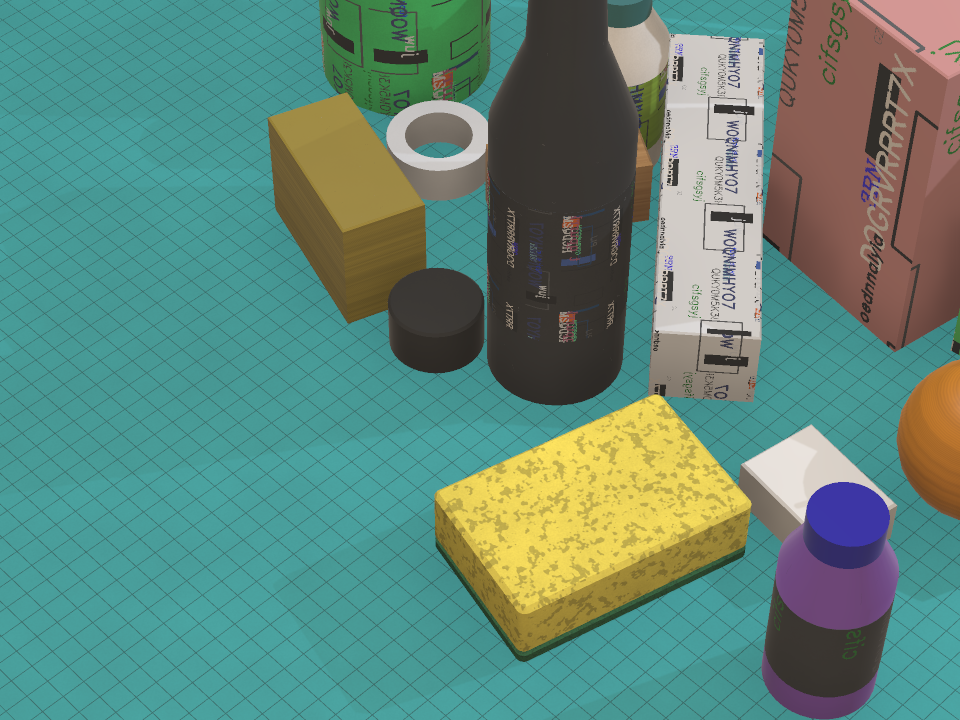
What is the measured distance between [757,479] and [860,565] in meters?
0.116

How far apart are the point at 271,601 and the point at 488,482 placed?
0.326 ft

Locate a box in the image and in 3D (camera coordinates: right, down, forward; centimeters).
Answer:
[710,221], at (10.1, -6.1, 102.6)

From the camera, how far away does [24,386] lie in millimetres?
1015

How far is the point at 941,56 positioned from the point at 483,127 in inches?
10.05

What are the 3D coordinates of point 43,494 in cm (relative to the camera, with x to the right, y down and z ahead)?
(-18.2, 5.6, 97.4)

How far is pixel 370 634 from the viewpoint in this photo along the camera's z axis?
0.926 metres

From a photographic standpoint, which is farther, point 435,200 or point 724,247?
point 435,200

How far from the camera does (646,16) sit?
104.9 centimetres

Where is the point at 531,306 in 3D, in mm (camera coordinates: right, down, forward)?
(21, -22, 966)

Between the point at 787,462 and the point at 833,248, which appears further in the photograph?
the point at 833,248

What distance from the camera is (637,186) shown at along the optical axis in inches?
41.98

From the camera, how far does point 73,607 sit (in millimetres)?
935

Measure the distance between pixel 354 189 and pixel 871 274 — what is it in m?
0.228

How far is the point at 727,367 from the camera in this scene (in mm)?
994

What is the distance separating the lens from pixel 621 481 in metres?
0.935

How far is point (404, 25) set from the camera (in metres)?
1.085
